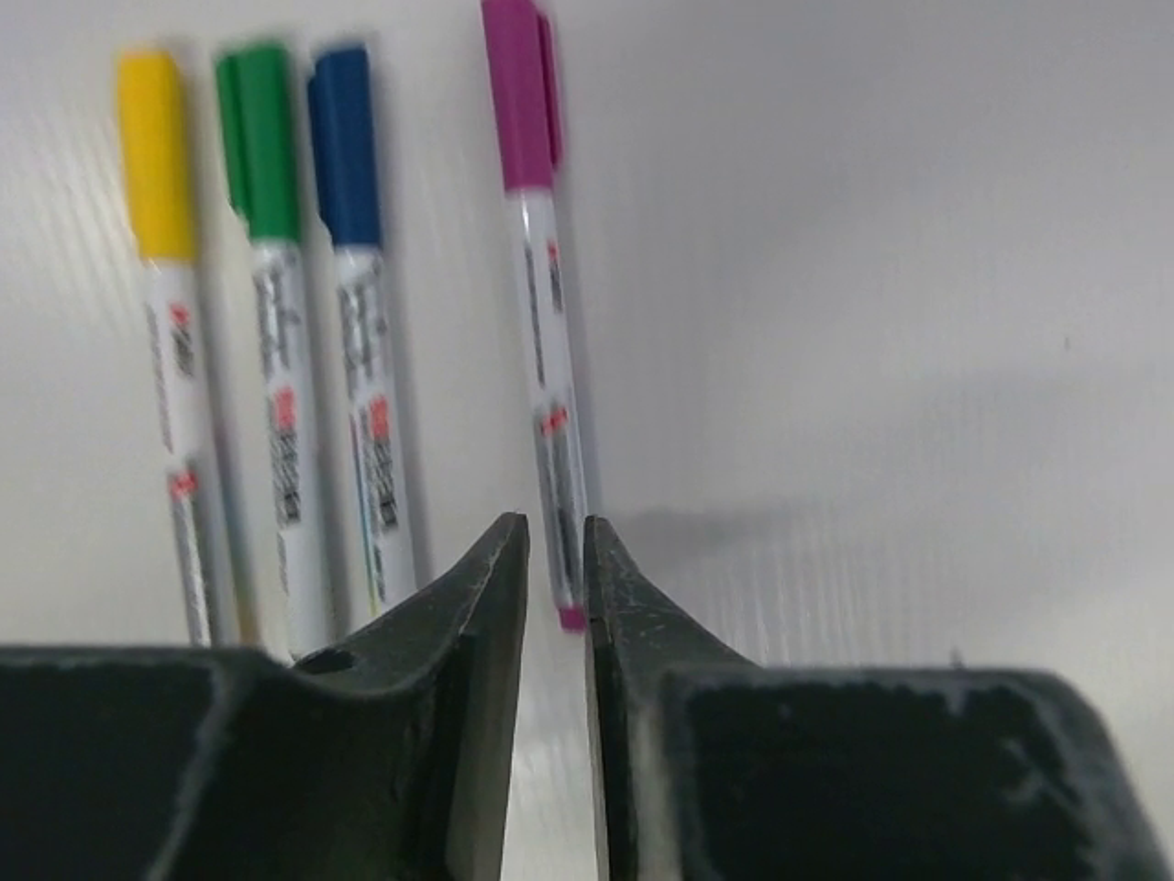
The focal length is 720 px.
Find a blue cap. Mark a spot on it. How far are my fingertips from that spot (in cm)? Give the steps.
Where the fingertips would meet: at (590, 536), depth ≈ 14.9 cm
Blue cap: at (340, 81), depth ≈ 14.7 cm
Forward = object depth − fingertip depth = 14.7 − 14.9 = -0.2 cm
Right of the fingertips ≈ -5.2 cm
Down from the fingertips ≈ -9.4 cm
Total distance = √(forward² + right² + down²) = √((-0.2)² + (-5.2)² + (-9.4)²) = 10.7 cm
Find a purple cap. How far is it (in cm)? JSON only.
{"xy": [520, 44], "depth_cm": 14.8}
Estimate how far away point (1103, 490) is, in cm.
18.0
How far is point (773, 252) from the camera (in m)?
0.166
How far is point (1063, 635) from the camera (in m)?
0.185
